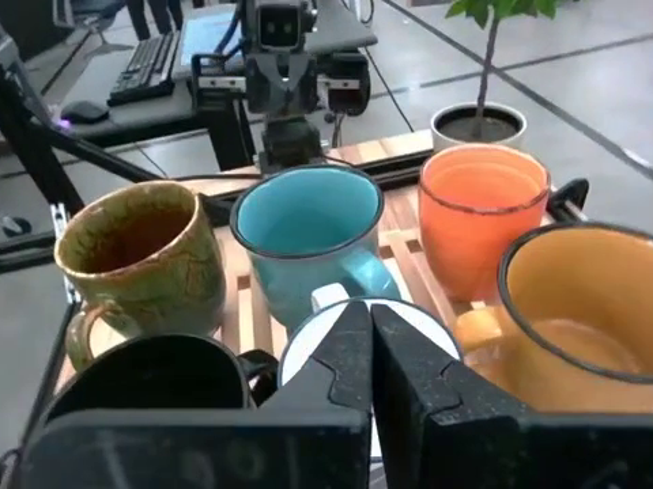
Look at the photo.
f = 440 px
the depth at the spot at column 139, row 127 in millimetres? Approx. 989 mm
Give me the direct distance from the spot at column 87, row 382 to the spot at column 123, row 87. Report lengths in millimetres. Approx. 1050 mm
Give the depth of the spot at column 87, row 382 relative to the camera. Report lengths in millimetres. Approx. 248 mm
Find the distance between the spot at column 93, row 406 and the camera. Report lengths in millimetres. Approx. 251 mm
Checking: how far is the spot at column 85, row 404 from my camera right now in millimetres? Approx. 247 mm
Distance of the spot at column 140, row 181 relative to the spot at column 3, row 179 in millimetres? Approx. 2624 mm
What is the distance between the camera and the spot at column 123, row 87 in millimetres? Approx. 1105 mm
